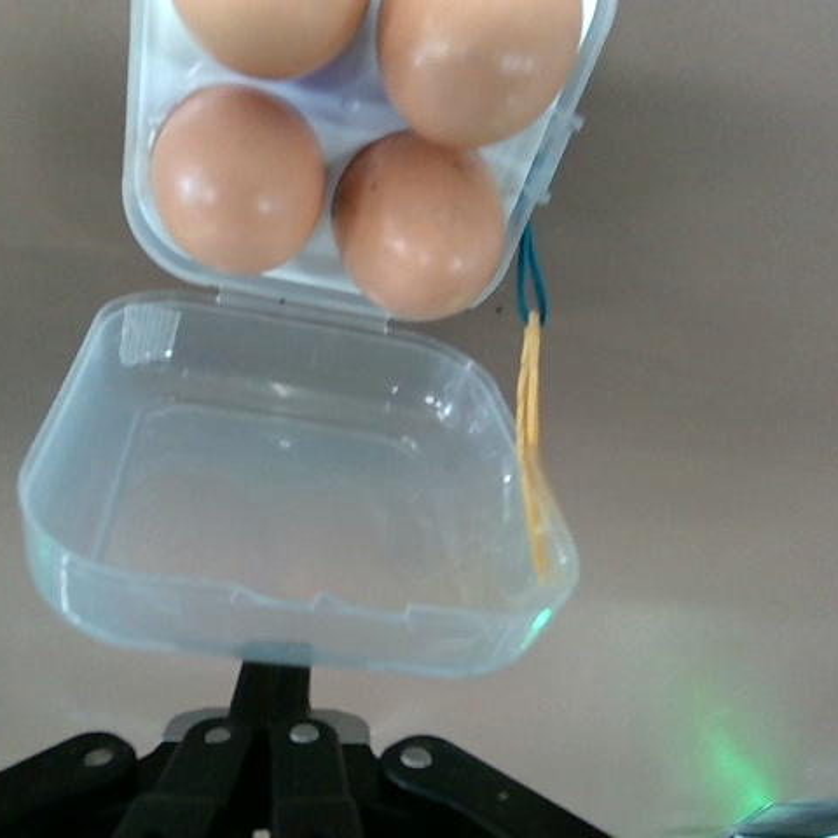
For the egg, is its width over 2 centimeters? Yes or no?
yes
The egg is how far from the camera?
about 15.1 centimeters
